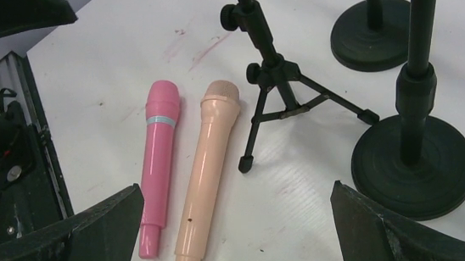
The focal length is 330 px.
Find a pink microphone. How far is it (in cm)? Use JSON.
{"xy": [164, 98], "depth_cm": 44.3}
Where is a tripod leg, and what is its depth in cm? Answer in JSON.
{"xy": [246, 160], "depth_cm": 37.7}
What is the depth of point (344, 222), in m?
0.13
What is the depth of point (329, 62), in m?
0.42
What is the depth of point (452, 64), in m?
0.36
